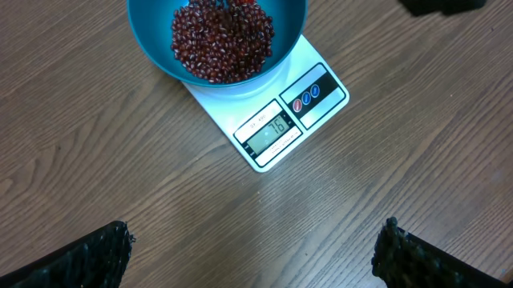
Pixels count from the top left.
If I want the jaws centered on the teal bowl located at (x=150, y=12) vertically in the wrist view, how far up or down do I go, in m?
Answer:
Roughly 0.078m up.
So if I just push forward from here, do I pass within 0.023m of the scale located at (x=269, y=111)? Yes or no?
Answer:
no
For the next grasp on the teal bowl, shift left or shift right?
Answer:
Left, judging by the image.
For this image, determine the depth of the scale. Answer in m.
Answer:
Close to 0.314m.
